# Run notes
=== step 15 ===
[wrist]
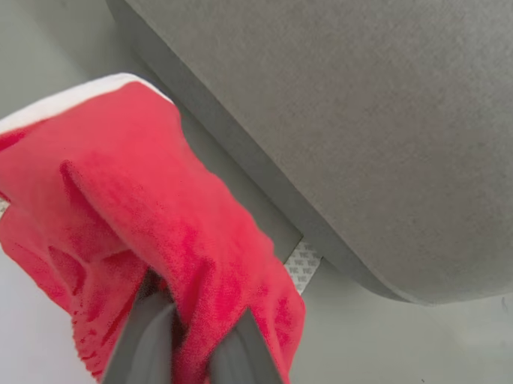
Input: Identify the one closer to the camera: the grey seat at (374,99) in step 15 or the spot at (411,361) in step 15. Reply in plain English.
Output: It's the grey seat at (374,99) in step 15.
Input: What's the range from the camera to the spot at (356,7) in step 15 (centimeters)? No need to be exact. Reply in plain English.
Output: Close to 29 cm.
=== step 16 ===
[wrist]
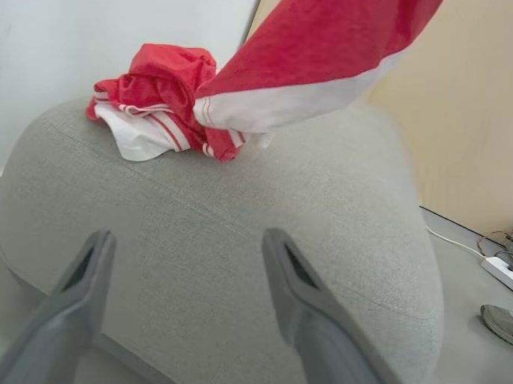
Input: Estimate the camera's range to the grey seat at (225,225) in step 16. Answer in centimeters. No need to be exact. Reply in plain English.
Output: I'd estimate 38 cm.
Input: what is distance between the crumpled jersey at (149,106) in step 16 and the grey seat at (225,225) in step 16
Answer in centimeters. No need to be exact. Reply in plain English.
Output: Looks like 16 cm.
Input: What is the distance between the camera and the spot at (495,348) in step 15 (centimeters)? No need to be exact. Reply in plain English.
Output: It's about 68 cm away.
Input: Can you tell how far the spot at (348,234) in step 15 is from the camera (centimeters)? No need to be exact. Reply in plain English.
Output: Maybe 41 cm.
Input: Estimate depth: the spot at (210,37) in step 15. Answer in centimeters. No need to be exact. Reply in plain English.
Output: About 35 cm.
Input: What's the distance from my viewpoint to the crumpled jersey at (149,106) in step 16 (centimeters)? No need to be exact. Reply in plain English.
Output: Approximately 41 cm.
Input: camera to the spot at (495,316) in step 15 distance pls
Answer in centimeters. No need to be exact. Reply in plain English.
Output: I'd say 72 cm.
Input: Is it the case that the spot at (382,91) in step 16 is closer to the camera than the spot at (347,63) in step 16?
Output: No
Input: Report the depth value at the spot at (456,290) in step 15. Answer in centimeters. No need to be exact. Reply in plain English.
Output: Approximately 39 cm.
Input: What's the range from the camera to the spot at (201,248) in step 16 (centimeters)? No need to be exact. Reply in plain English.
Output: 38 cm from the camera.
